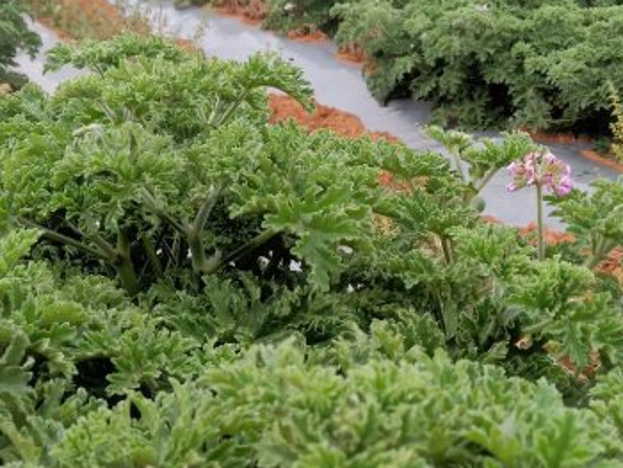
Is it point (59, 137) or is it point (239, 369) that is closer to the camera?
point (239, 369)

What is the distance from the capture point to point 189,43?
714 cm

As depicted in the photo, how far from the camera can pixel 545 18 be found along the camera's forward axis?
5.51 m

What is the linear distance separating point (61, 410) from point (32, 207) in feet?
2.35

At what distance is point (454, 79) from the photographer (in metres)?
5.63

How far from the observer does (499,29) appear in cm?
540

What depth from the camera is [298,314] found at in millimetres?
2199

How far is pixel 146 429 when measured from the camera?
1480 millimetres

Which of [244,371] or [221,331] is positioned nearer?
[244,371]

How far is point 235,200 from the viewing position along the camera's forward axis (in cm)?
230

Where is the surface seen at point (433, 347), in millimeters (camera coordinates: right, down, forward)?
(302, 282, 2045)

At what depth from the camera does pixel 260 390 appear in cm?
132

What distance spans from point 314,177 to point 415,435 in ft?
3.15

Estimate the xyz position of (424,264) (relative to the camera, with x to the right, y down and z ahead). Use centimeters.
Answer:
(30, 8, 222)

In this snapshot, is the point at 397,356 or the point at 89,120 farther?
the point at 89,120

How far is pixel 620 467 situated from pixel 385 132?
4784 millimetres

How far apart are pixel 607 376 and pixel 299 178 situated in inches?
33.9

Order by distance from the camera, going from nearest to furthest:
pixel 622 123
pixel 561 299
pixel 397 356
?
pixel 397 356 → pixel 561 299 → pixel 622 123

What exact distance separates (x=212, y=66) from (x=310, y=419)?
1.53 m

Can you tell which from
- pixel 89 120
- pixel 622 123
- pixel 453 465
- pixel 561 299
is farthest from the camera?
pixel 622 123

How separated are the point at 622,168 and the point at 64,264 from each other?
12.5ft

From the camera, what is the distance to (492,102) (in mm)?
5892

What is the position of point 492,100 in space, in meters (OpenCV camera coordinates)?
(1.30, -0.97, 5.89)
